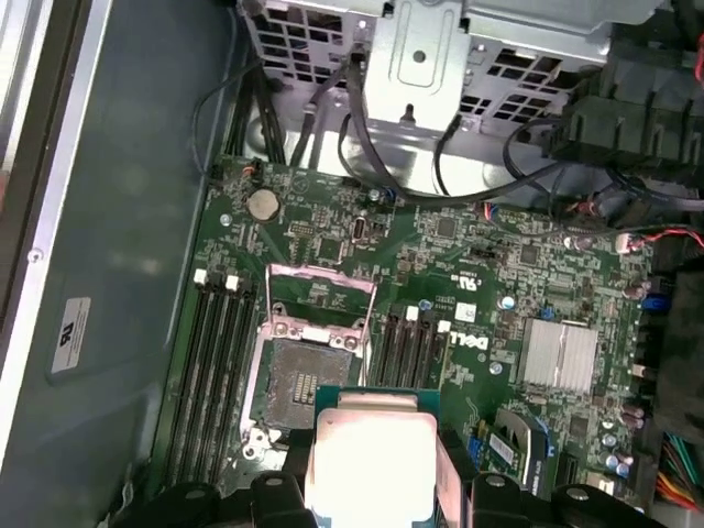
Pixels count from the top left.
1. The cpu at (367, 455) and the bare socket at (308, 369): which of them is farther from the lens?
the bare socket
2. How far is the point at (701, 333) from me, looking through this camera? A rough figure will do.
24 centimeters
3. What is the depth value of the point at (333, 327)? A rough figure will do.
28 centimeters
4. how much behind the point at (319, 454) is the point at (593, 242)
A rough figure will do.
14 centimeters
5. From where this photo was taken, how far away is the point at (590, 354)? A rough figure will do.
28 centimeters
